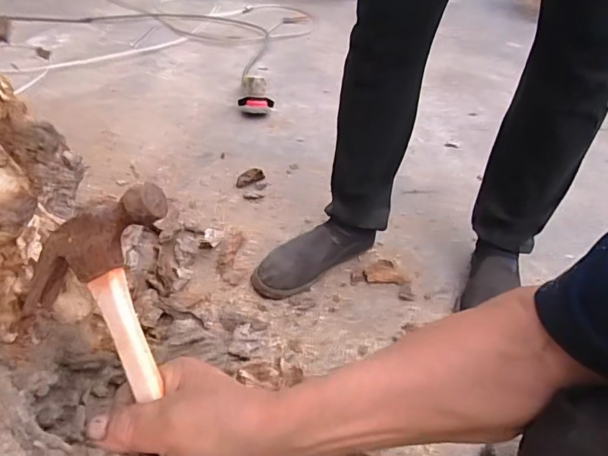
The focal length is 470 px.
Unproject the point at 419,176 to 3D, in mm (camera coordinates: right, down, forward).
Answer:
(301, -135, 1216)

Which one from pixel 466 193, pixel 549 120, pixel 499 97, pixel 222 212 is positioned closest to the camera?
pixel 549 120

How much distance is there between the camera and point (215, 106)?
1.422m

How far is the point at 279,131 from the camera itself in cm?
131.9

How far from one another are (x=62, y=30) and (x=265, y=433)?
1976mm

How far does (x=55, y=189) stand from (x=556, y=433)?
486 millimetres

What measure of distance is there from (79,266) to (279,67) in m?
1.495

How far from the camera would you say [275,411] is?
1.060ft

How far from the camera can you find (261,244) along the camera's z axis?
3.063 feet

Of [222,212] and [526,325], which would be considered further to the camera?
[222,212]

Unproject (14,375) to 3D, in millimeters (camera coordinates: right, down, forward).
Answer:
(-202, 102, 327)

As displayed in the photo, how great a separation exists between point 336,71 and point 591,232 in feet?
3.373

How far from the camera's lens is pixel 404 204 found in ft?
3.616

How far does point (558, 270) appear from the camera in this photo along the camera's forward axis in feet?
3.189

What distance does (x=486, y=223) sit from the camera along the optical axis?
859 millimetres

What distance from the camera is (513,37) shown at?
2326mm

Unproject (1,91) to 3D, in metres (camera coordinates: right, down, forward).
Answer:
(-0.255, -0.115, 0.384)

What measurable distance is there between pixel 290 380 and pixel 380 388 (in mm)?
385

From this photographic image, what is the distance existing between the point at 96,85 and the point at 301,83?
0.668 meters

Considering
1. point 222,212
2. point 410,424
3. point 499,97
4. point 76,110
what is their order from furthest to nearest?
point 499,97 → point 76,110 → point 222,212 → point 410,424

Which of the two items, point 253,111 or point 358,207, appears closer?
point 358,207

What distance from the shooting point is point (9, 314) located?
0.341 meters

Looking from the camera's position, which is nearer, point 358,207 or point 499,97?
point 358,207
